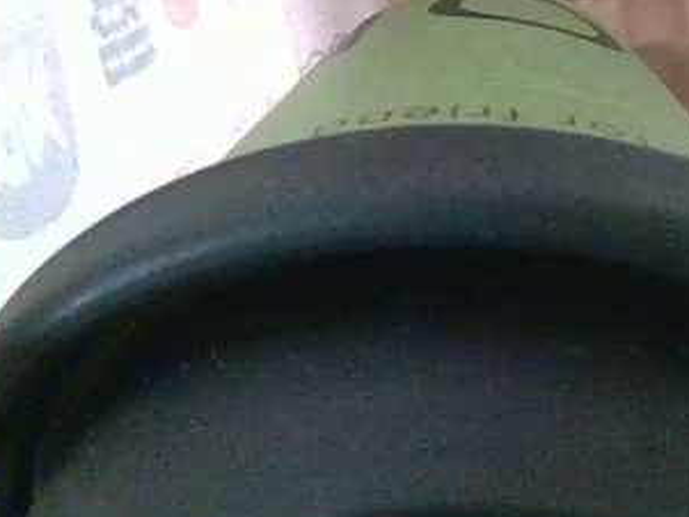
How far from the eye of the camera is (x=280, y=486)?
0.165 feet

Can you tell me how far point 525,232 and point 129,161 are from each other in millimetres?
247

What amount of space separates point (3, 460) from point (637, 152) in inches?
2.01

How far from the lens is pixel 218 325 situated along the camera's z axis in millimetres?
62

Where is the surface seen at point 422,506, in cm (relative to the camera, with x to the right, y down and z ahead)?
(0.4, 1.3, 4.7)

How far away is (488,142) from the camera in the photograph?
5.8 centimetres

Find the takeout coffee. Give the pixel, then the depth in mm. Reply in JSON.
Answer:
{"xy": [481, 101], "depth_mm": 79}

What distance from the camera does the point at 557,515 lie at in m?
0.046

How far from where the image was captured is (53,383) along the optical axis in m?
0.066

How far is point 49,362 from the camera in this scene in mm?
64

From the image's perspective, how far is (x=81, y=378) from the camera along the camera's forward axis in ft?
0.220

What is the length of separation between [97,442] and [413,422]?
2.4cm

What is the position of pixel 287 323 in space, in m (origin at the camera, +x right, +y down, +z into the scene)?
(-0.004, 0.004, 0.059)

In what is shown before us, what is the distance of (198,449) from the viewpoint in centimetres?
5.5
